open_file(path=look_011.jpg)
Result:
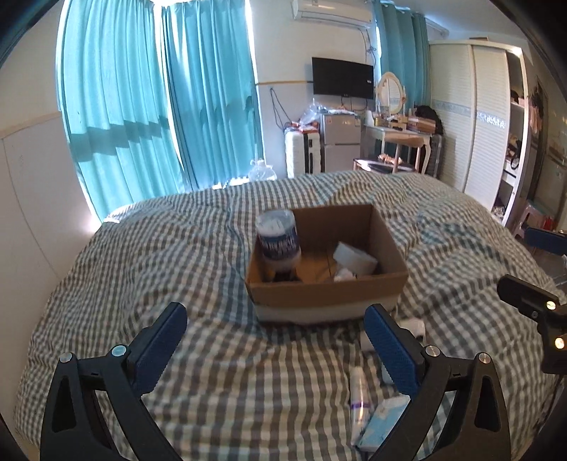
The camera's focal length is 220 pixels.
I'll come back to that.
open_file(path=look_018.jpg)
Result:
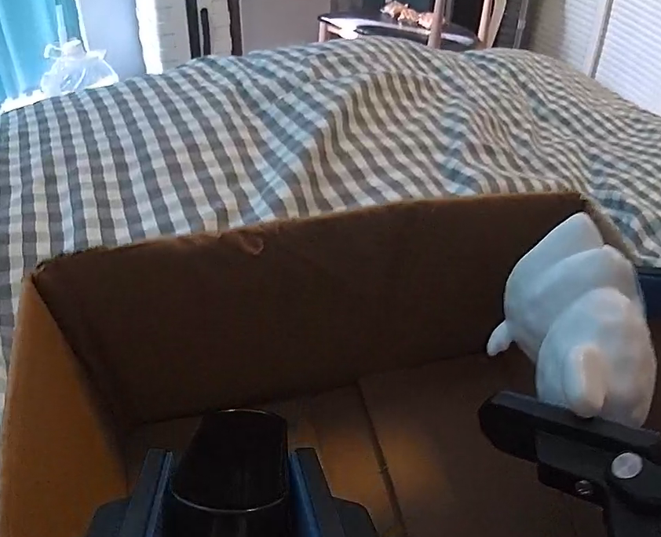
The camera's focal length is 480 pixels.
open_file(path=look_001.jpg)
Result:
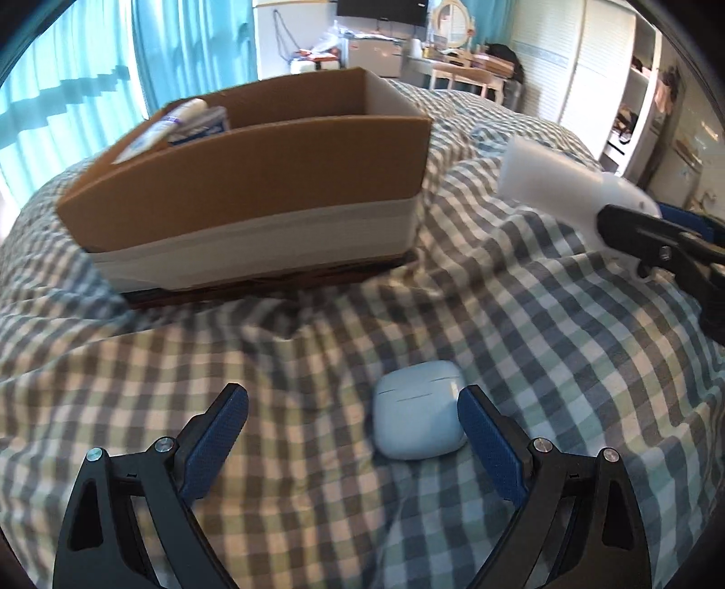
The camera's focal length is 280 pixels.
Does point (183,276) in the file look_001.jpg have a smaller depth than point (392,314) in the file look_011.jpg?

yes

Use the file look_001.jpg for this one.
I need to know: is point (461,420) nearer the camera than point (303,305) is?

yes

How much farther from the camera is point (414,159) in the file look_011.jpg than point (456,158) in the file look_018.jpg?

1803 mm

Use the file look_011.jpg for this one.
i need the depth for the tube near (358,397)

212 mm

